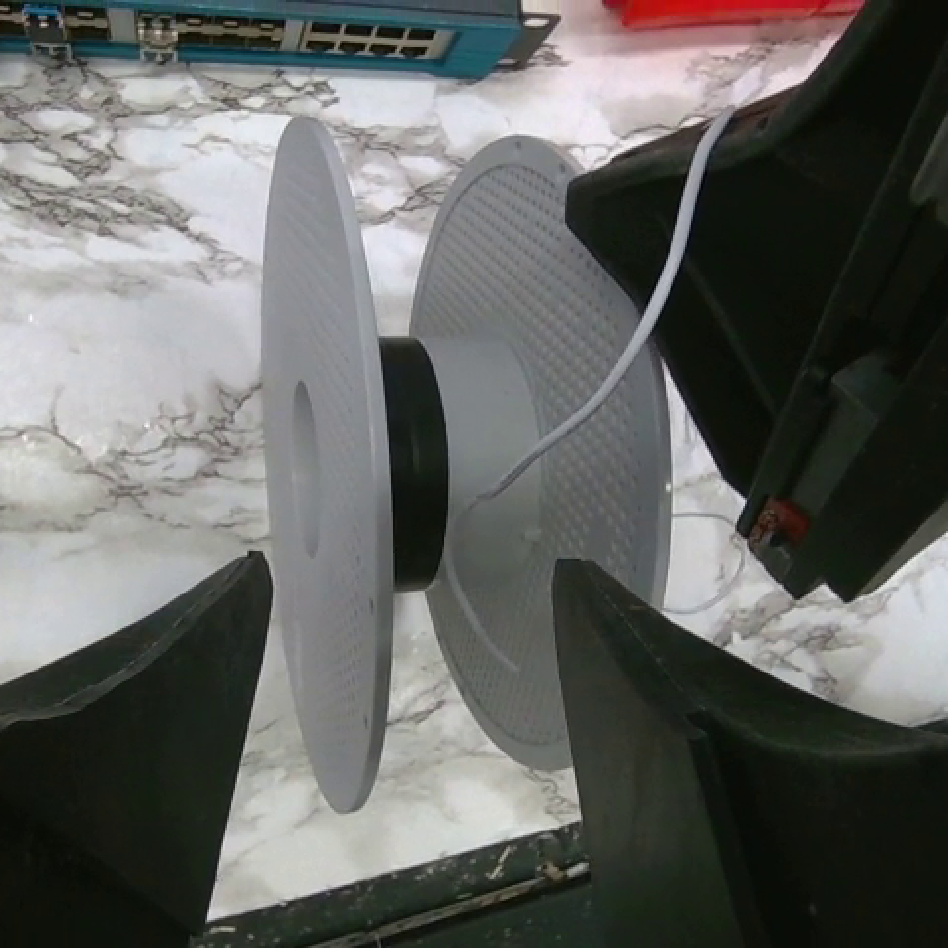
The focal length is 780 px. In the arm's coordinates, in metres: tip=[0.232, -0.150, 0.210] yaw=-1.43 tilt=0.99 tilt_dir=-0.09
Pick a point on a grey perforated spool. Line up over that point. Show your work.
Grey perforated spool: pixel (340, 603)
Where the gripper would land: (408, 579)
Gap right in the picture ~ -0.006 m
Gap up in the picture ~ -0.007 m
Picture right, in the arm's axes = (cos(yaw), sin(yaw)) = (cos(-1.43), sin(-1.43)) = (0.140, -0.990)
Picture up, in the arm's axes = (-sin(yaw), cos(yaw)) = (0.990, 0.140)
Move = gap right * picture right + gap up * picture up = -0.006 * (0.140, -0.990) + (-0.007) * (0.990, 0.140) = (-0.008, 0.005) m
Goal = tip + move = (0.232, -0.150) + (-0.008, 0.005) = (0.224, -0.145) m
Length of the move = sqrt((-0.008)**2 + 0.005**2) = 0.009 m
Lined up already (within 0.02 m)? 0.009 < 0.02, so yes
